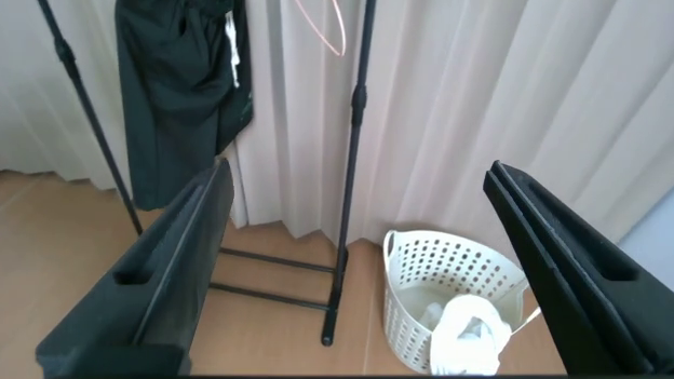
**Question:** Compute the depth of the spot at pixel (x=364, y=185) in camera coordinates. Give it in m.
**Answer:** 1.305

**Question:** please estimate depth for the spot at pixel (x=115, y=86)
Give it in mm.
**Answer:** 1130

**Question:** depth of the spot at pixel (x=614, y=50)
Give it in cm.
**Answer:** 83.9

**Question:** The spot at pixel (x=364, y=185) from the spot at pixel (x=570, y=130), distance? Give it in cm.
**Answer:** 67.1

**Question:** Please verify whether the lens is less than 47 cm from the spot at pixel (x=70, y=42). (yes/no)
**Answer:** No.

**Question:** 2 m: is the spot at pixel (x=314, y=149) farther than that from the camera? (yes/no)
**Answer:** No.

